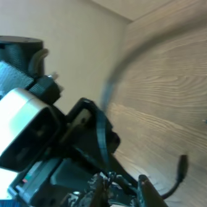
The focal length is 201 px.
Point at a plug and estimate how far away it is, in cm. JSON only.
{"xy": [182, 166], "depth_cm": 46.3}
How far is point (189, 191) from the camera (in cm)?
42.8
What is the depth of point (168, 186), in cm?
48.9
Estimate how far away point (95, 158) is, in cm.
15.5
